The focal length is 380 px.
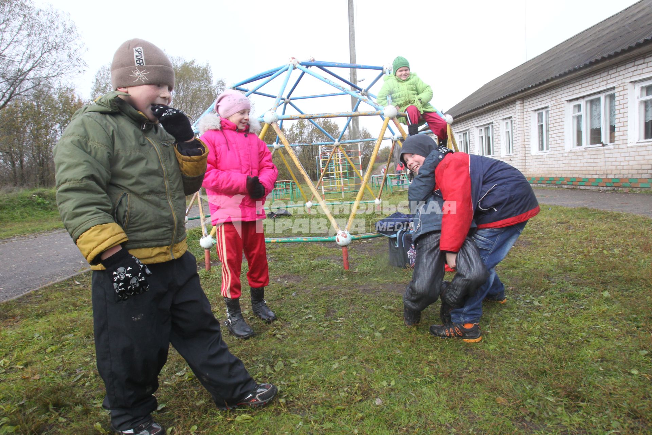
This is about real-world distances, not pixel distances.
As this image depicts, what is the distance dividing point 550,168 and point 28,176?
22.6 m

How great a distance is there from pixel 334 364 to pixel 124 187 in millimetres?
1460

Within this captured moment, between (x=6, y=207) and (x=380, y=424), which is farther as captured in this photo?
(x=6, y=207)

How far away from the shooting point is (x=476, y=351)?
89.7 inches

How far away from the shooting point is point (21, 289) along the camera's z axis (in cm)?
422

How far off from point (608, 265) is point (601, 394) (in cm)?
222

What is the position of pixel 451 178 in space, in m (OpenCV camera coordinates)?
(0.76, -0.24, 2.33)

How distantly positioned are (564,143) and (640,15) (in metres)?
3.90

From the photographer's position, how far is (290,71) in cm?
474

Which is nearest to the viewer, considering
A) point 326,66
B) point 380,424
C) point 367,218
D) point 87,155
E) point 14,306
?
point 87,155

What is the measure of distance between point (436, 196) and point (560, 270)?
1910mm

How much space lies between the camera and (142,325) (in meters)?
1.57

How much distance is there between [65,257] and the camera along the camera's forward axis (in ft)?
19.6

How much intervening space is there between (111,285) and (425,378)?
5.17 feet

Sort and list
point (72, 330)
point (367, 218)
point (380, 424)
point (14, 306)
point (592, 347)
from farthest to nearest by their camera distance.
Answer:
1. point (367, 218)
2. point (14, 306)
3. point (72, 330)
4. point (592, 347)
5. point (380, 424)

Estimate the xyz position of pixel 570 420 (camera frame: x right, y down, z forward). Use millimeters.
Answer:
(1047, 867, 1646)

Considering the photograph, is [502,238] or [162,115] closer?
[162,115]

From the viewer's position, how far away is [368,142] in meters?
27.4

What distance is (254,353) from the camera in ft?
8.00

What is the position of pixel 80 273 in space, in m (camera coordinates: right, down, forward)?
(-3.00, 0.68, 4.70)

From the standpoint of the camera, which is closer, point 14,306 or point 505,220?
point 505,220

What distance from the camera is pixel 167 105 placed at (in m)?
1.79

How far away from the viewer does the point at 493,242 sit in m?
2.46
